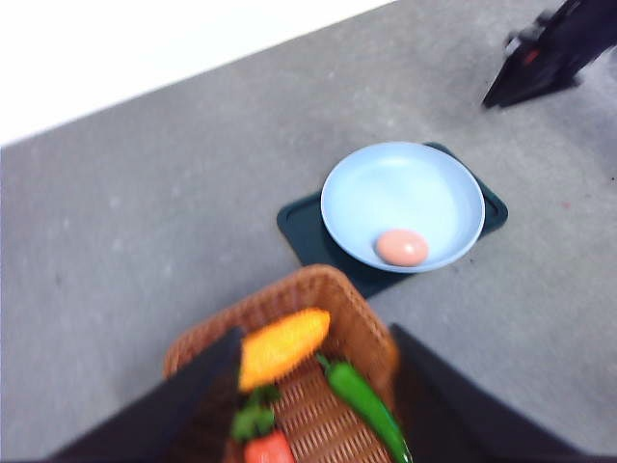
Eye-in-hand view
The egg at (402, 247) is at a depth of 506 mm.
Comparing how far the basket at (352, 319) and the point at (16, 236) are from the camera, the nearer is the basket at (352, 319).
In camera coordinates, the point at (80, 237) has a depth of 580 mm.
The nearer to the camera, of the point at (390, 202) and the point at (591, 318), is the point at (591, 318).
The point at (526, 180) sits 623 mm from the camera.
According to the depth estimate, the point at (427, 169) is 618 mm from the camera.
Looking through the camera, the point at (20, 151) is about 677 mm away.
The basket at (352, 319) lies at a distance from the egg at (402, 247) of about 111 mm.
